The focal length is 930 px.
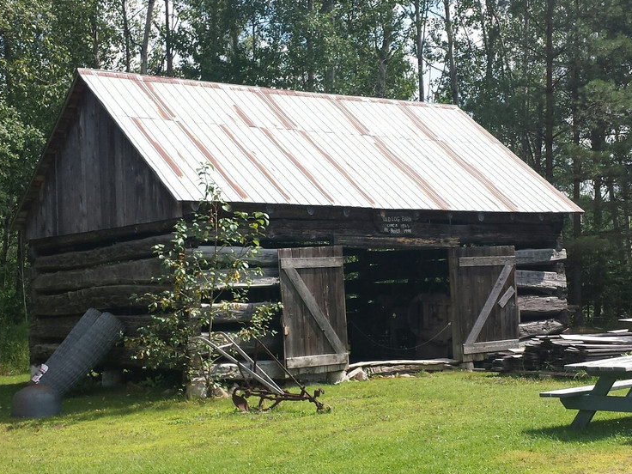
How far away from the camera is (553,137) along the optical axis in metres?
30.4

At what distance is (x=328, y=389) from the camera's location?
14685mm

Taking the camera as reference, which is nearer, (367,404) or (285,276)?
(367,404)

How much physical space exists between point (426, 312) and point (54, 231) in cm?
779

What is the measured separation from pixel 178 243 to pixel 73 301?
4.57 meters

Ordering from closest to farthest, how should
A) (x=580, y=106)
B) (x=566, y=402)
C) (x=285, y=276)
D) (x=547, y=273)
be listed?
(x=566, y=402) < (x=285, y=276) < (x=547, y=273) < (x=580, y=106)

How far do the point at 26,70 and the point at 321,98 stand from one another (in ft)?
32.6

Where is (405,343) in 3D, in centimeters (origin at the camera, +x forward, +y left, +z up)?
(2062, -198, -234)

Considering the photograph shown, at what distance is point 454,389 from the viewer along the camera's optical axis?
13.9 metres

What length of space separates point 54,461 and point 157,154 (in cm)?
636

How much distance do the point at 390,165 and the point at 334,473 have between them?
10.6m

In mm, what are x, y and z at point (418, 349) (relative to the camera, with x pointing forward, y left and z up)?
(20075, -2199, -2402)

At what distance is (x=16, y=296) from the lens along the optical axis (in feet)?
90.6

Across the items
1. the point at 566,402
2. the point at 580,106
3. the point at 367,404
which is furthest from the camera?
the point at 580,106

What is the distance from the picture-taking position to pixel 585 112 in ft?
93.9

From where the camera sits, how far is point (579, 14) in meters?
28.5

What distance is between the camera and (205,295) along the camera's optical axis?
541 inches

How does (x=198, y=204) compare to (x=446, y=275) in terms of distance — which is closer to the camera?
(x=198, y=204)

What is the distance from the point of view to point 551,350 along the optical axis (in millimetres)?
15551

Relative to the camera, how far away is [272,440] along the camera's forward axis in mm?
10057

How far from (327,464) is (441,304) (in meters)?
11.2

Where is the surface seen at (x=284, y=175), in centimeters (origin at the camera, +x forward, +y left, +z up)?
(1585, 53, 104)

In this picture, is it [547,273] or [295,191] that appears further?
[547,273]
